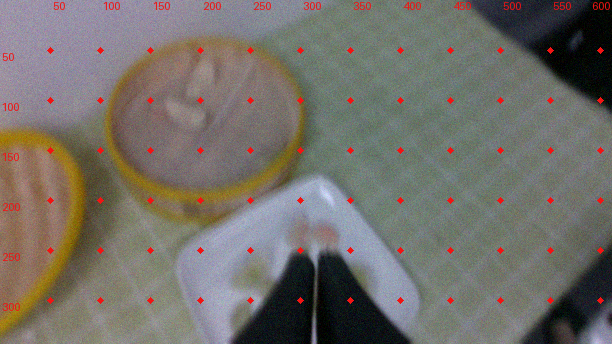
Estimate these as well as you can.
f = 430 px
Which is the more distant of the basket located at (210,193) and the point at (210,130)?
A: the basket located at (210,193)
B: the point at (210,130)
B

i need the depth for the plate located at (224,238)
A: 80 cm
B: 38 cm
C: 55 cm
C

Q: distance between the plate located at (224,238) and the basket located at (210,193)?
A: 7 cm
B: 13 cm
A

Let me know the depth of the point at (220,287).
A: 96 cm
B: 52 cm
B

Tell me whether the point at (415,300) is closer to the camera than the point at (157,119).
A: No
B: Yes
B

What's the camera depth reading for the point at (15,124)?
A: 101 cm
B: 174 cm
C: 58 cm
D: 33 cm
C

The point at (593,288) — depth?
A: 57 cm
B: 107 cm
A

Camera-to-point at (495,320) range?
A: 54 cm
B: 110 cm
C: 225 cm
A

